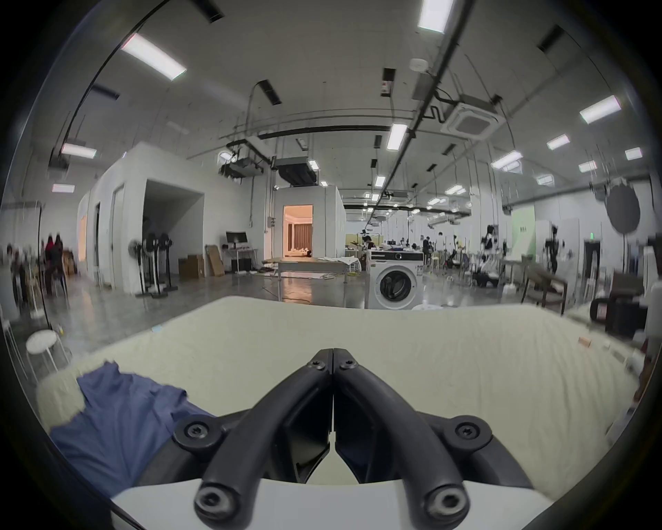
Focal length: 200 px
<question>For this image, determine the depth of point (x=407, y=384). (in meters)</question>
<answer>Roughly 0.381 m</answer>
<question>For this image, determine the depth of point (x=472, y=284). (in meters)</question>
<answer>Roughly 4.167 m</answer>
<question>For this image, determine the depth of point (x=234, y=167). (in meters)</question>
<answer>Roughly 5.044 m</answer>
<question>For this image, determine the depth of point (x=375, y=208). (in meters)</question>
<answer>Roughly 7.603 m</answer>
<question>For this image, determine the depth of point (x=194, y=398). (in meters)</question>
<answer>Roughly 0.274 m</answer>
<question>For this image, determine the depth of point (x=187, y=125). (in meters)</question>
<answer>Roughly 4.357 m</answer>
